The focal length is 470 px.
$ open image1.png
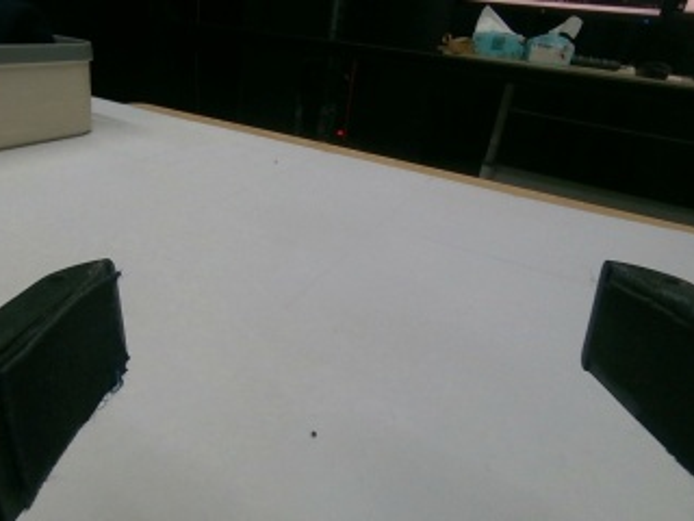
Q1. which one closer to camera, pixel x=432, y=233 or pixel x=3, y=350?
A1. Pixel x=3, y=350.

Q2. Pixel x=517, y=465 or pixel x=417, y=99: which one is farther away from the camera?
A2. Pixel x=417, y=99.

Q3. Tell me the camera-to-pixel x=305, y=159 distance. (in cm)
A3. About 48.2cm.

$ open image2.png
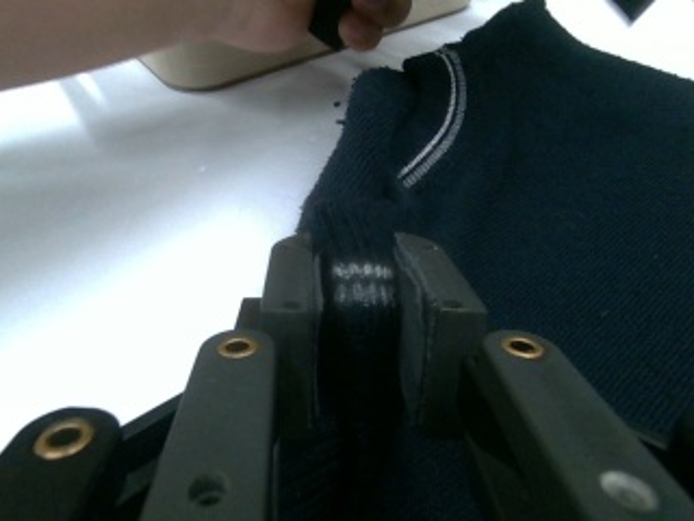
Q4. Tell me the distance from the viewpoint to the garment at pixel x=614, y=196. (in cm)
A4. About 18.8cm.

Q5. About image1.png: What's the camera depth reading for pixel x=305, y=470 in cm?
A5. About 15.9cm.

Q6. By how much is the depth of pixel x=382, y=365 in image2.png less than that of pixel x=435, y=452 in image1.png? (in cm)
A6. 7.7cm.

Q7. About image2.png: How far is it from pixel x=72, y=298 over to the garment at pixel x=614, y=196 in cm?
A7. About 20.5cm.

